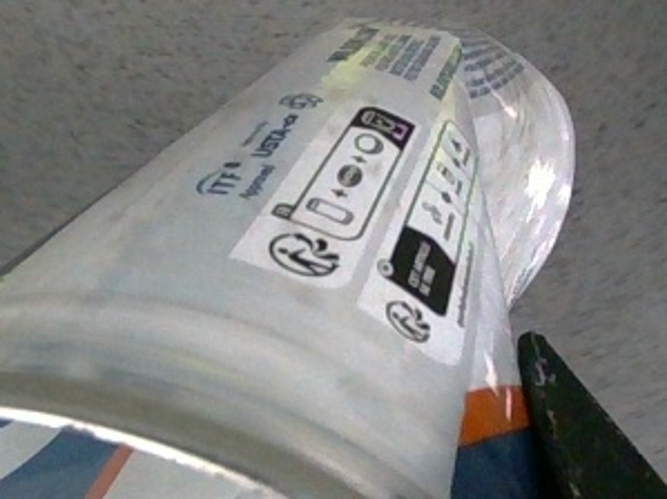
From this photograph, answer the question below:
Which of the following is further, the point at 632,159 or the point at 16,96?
the point at 16,96

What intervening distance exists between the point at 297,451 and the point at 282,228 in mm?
22

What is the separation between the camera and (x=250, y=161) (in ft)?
0.289

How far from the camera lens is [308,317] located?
0.071 m

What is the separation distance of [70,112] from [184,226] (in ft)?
1.111

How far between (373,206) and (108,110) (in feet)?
1.083

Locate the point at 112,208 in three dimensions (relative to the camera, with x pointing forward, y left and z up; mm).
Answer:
(82, 20, 4)

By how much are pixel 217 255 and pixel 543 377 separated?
33 millimetres

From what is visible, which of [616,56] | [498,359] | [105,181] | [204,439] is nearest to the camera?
[204,439]

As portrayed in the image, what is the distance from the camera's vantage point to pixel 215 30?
1.266ft

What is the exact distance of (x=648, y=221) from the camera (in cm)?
37.4

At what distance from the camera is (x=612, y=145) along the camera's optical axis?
14.65 inches

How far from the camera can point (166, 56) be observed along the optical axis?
0.389 meters

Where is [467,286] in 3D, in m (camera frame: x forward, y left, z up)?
(0.086, -0.013, -0.003)

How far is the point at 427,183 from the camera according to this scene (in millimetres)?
93

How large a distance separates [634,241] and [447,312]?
31.8cm

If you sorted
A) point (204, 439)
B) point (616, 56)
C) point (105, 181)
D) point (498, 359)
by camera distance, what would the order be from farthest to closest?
point (105, 181) → point (616, 56) → point (498, 359) → point (204, 439)

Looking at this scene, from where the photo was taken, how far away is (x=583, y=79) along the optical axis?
1.216 feet

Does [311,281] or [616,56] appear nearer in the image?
[311,281]

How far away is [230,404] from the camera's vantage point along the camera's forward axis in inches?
2.52

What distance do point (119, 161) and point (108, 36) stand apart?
2.15 inches

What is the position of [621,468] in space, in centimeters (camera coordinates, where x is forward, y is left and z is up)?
(7.4, -2.4, -1.8)
